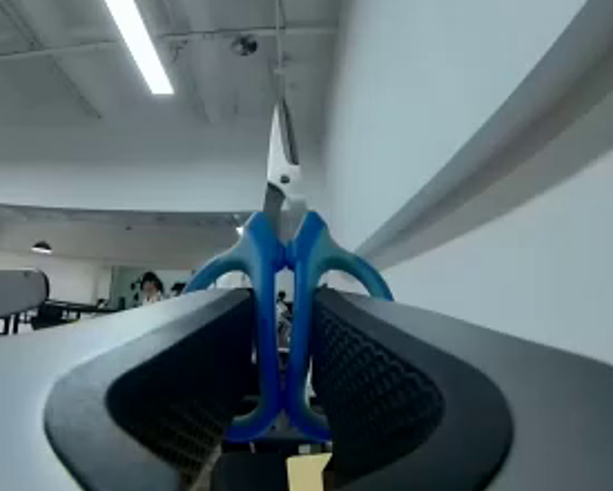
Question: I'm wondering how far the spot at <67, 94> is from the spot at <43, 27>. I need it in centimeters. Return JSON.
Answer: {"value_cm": 111.8}

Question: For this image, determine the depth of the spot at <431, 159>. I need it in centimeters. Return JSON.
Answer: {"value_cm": 93.9}

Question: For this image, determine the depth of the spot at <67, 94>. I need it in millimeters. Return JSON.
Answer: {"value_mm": 3142}

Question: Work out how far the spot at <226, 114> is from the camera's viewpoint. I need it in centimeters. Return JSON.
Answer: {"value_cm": 347.4}

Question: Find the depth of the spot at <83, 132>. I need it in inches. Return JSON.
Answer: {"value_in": 135.4}

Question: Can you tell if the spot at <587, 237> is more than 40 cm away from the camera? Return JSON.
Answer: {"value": true}

